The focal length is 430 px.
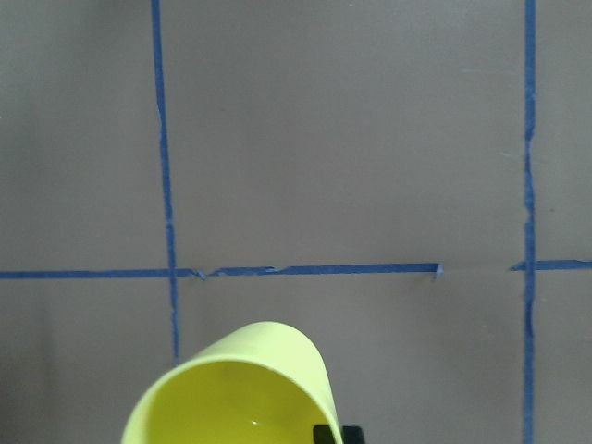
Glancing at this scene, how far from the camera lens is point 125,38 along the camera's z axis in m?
0.50

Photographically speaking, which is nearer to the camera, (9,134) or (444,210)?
(444,210)

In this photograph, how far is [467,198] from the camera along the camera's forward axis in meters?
0.45

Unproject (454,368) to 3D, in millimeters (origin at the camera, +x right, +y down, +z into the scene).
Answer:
(171, 161, 464)

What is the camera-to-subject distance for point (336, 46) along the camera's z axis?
0.46 m

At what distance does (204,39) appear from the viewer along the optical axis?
1.589 ft

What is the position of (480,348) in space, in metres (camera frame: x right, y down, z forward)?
(0.196, 0.137, 0.458)

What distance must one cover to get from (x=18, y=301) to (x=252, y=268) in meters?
0.31

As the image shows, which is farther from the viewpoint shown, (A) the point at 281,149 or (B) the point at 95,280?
(B) the point at 95,280

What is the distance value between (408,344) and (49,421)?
46.2cm

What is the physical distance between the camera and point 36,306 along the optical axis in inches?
21.21

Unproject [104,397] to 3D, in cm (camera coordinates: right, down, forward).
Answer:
(-24.0, 22.0, 53.2)

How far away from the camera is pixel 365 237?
1.543 ft

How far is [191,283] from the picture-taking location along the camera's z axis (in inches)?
19.87

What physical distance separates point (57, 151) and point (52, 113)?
4.6 cm

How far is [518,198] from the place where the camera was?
1.455 ft

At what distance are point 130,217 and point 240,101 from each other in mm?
190

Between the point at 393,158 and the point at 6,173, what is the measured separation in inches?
18.62

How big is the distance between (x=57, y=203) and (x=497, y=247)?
1.681ft

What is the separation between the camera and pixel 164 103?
0.50 metres
